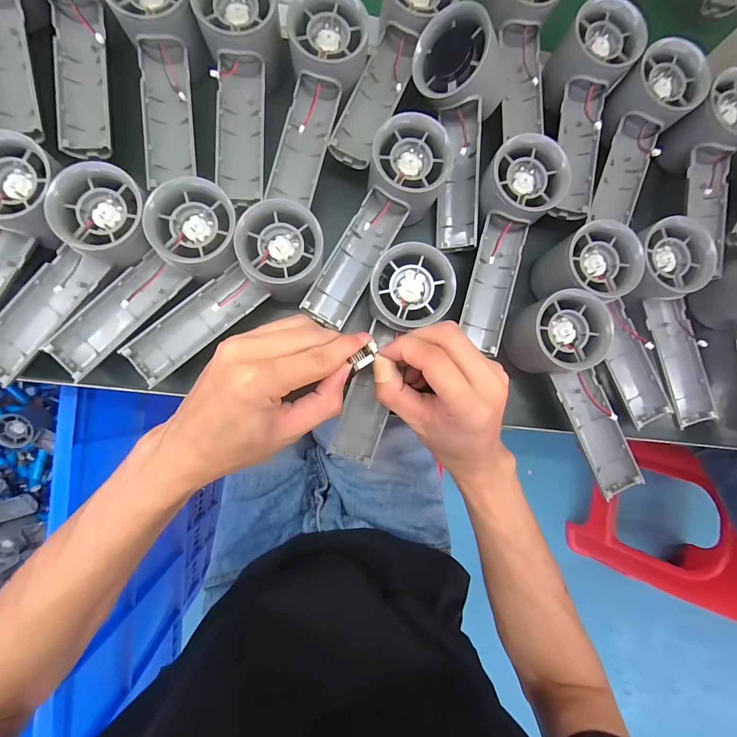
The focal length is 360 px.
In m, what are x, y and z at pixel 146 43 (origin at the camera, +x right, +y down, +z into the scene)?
(-0.160, -0.234, 0.257)

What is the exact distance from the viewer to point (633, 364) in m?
0.286

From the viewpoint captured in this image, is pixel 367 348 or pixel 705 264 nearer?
pixel 367 348

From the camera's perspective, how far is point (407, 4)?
0.264 m

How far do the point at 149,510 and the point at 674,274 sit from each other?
39.8 cm

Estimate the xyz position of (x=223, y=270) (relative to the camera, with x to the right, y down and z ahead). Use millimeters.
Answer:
(-104, -70, 256)

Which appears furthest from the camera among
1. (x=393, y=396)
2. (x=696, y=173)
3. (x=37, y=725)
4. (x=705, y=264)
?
(x=37, y=725)

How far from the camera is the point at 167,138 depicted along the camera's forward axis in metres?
0.266

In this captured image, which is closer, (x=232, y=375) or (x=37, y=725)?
(x=232, y=375)

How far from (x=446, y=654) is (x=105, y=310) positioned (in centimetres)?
37.4

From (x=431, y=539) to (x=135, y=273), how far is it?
394mm

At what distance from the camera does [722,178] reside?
296 mm

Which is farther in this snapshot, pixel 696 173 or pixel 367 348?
pixel 696 173

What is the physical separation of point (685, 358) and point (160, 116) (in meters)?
0.447

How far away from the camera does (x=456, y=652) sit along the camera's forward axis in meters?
0.302

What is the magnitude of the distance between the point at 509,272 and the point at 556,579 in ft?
0.840

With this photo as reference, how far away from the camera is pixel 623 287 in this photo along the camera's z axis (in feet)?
0.854

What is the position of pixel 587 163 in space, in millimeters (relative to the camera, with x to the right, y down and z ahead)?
(178, -166, 290)

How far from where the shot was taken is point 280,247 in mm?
246

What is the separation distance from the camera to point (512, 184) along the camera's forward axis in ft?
0.862

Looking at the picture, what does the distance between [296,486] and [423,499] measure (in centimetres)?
15.3

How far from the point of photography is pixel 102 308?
25.1cm

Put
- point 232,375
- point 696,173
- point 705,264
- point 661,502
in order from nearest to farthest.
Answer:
point 232,375
point 705,264
point 696,173
point 661,502
